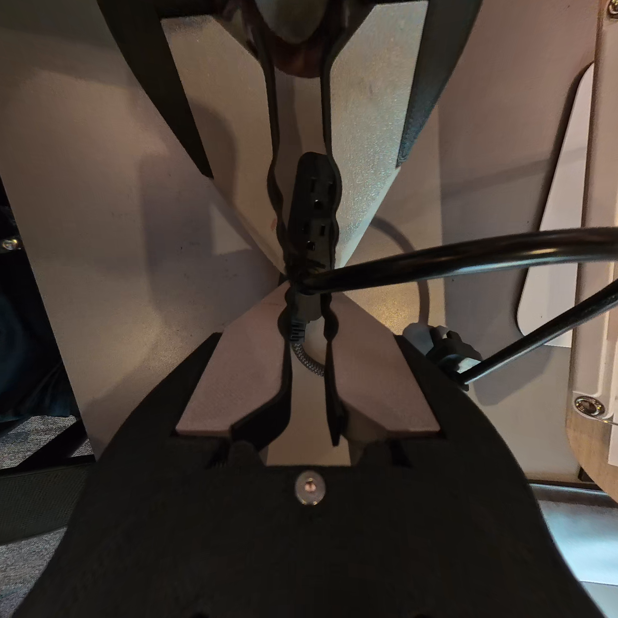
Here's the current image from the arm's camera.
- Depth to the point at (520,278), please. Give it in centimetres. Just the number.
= 22.4
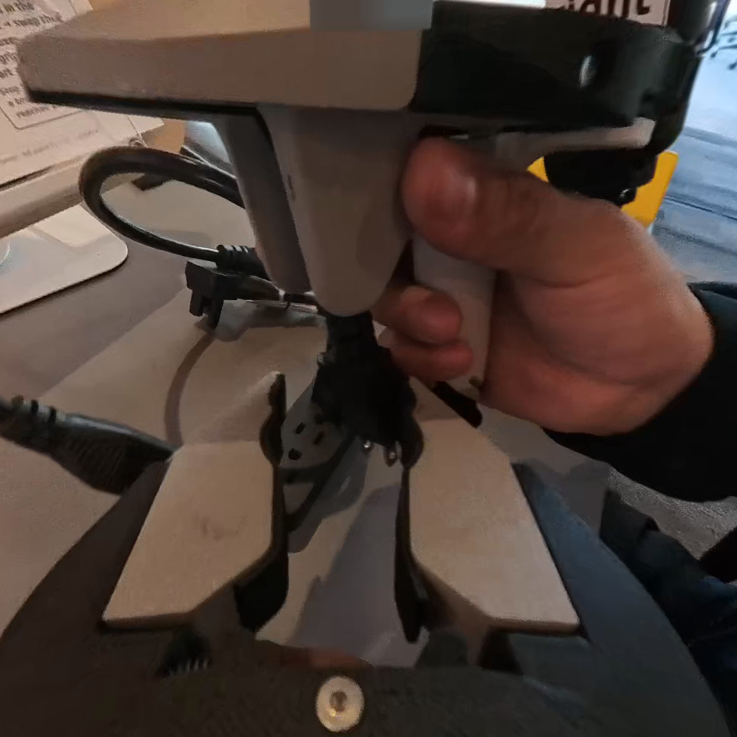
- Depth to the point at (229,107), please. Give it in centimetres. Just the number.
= 8.7
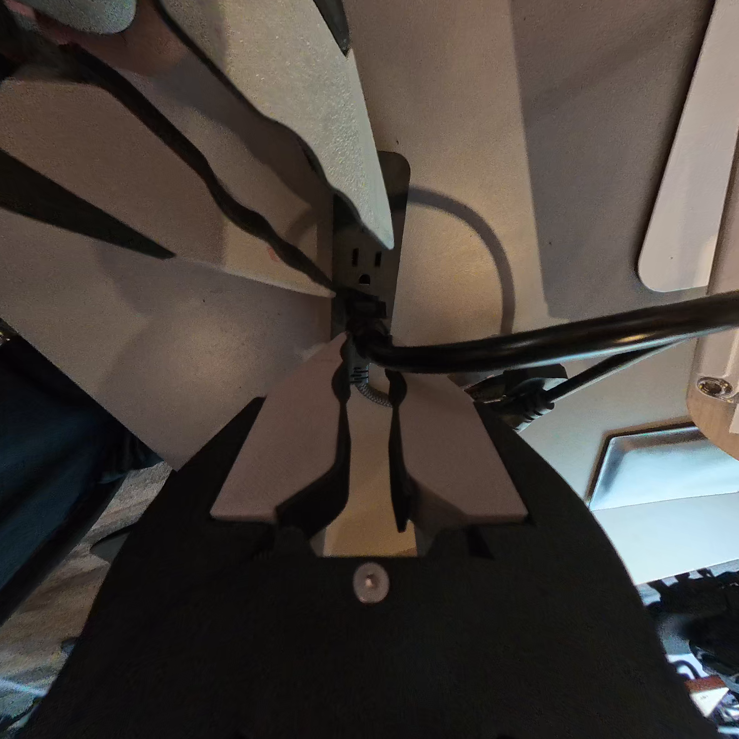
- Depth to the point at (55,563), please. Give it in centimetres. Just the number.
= 47.4
